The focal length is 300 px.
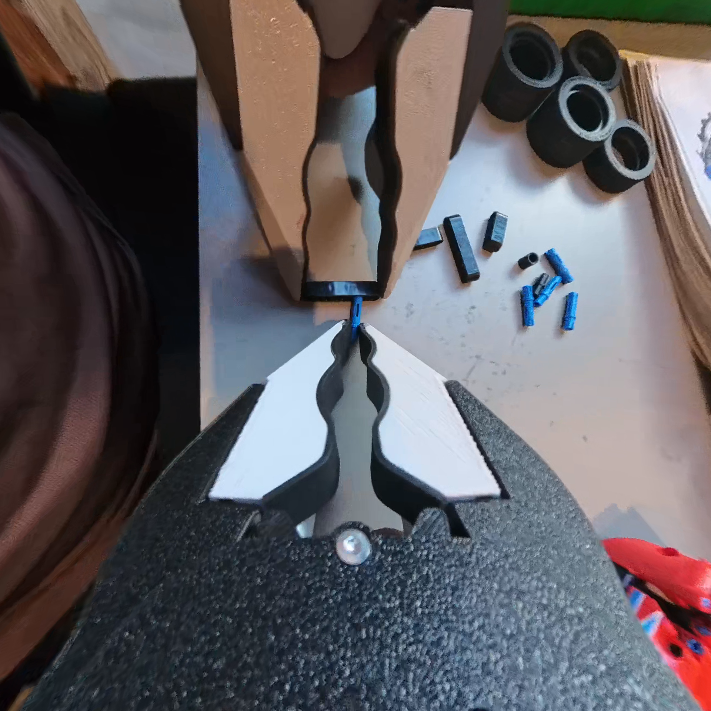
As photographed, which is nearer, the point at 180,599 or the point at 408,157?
the point at 180,599

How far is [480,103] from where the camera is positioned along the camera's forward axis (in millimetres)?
188

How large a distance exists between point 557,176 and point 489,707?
253 mm

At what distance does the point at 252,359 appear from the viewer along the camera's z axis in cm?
14.4

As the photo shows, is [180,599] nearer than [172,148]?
Yes

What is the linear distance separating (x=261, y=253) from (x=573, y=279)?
18.3cm

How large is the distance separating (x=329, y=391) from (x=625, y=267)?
8.84 inches

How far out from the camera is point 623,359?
19.1 cm

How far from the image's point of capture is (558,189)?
0.636 feet

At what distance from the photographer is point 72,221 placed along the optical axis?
0.16 m

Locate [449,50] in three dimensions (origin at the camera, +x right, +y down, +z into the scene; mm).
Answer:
(31, -100, 98)

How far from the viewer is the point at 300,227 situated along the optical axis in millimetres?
118

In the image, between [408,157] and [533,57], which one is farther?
[533,57]

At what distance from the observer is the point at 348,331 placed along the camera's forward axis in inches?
5.35

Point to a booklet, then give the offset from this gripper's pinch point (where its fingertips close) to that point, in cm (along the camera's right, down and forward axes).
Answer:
(681, 193), offset (21.3, -9.2, 4.1)

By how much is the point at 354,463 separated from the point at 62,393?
0.469ft

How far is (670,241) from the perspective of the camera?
0.20 metres

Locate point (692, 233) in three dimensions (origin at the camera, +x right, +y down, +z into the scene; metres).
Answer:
(0.217, -0.079, 0.192)
